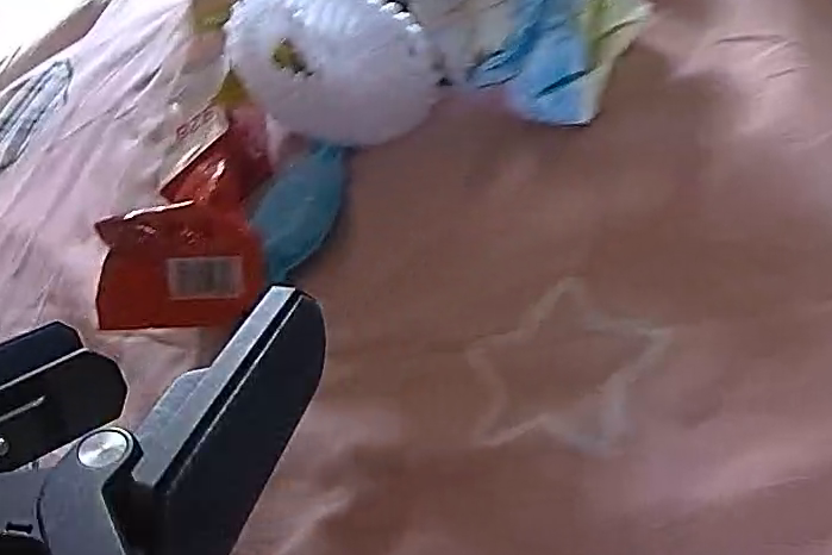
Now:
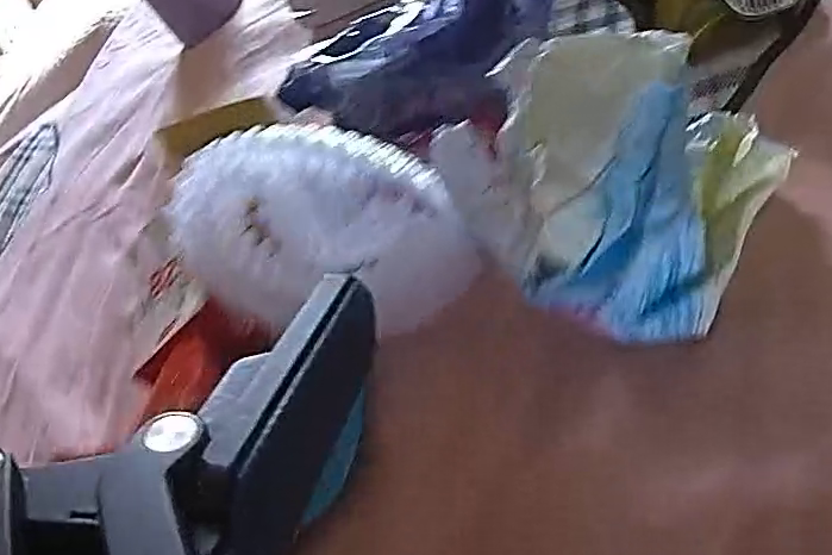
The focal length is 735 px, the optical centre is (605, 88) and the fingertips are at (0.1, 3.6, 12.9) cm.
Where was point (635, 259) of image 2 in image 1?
[536, 48]
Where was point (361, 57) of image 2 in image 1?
out of view
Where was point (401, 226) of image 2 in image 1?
[387, 45]
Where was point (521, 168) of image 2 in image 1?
out of view
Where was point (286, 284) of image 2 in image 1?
[305, 93]
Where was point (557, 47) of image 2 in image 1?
out of view
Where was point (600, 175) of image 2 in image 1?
out of view
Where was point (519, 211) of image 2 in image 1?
[467, 26]
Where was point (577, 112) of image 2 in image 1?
out of view
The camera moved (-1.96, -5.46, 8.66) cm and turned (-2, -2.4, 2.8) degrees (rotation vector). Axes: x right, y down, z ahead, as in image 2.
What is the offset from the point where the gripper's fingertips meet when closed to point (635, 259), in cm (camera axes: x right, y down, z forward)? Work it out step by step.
In image 1: (536, 48)
Lens distortion: small
Without the rotation = (536, 48) rotated by (2, 2.4, -2.8) degrees = (564, 25)
Parallax in y = 25 - 259 = -234 px
Pixels from centre = 25 - 88 = -63 px
Depth = (focal length * move down - pixels from centre * move ahead) / parallax = (735 * (-5.46) - (-63) * 8.66) / (-234) = (-4013.1 - (-545.58)) / (-234) = -3467.52 / (-234) = 14.8 cm
Right of the camera = (x - centre x) * depth / focal length = (635 - 605) * 14.8 / 735 = 0.6 cm
Down from the camera = (y - centre y) * depth / focal length = (259 - 88) * 14.8 / 735 = 3.4 cm
Offset = (right, down, depth) - fingertips = (0.6, 3.4, 14.8) - (0.1, 3.6, 12.9) = (0.5, -0.2, 1.9) cm
Would the fingertips close on that exact spot? no
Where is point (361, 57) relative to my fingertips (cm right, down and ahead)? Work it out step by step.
In image 1: out of view, so can't triangulate
Depth by eye: about 24.0 cm
Right of the camera: about -8.3 cm
Down from the camera: about -1.0 cm
Offset = (right, down, depth) - fingertips = (-8.3, -1.0, 24.0) - (0.1, 3.6, 12.9) = (-8.4, -4.6, 11.1) cm
Would the fingertips close on that exact spot? no
